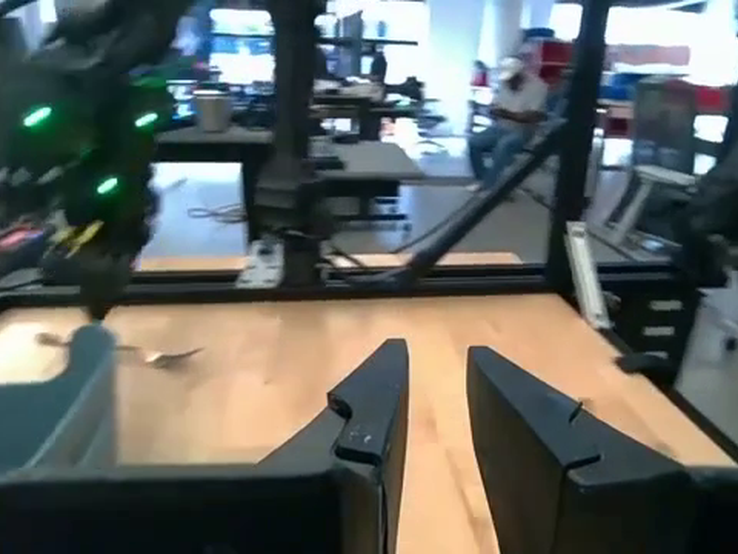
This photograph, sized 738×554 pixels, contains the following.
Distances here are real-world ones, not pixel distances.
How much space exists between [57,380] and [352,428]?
357 millimetres

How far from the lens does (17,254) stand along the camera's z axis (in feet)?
7.47

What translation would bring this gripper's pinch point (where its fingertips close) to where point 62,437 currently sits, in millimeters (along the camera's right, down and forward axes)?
(-165, 57, 139)

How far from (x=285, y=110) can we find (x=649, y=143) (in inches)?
93.22

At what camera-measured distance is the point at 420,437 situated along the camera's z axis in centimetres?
41.8

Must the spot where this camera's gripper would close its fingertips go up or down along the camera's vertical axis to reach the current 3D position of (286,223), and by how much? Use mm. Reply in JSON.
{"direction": "up", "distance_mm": 87}

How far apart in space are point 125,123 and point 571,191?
52.2 cm

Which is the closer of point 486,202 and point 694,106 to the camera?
point 486,202

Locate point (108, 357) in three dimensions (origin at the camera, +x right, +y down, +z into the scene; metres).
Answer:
(-0.158, 0.049, 0.313)

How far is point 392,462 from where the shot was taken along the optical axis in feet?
0.21

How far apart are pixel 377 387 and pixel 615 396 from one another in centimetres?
46.6

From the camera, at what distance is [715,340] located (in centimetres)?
196.0

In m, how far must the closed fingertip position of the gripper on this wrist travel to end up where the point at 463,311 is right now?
0.55

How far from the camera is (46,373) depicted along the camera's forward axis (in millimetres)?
511

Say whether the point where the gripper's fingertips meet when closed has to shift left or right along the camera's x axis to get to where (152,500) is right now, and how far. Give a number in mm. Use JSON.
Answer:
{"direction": "left", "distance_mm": 33}

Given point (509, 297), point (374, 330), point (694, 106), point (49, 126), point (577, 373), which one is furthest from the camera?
point (694, 106)

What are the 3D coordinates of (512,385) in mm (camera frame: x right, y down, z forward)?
(24, 18, 80)

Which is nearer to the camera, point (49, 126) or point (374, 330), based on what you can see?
point (49, 126)

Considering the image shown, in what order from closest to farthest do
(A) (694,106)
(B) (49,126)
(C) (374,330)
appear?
(B) (49,126)
(C) (374,330)
(A) (694,106)

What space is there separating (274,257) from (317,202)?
0.14 meters

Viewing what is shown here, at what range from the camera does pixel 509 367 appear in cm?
8.8

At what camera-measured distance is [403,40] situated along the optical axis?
3627 millimetres

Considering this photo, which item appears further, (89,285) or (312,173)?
(312,173)

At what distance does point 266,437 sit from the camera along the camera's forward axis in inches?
16.56

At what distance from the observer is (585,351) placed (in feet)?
1.79

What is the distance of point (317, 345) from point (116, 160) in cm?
27.1

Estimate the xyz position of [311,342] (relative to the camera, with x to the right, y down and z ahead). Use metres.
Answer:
(-0.064, 0.074, 0.570)
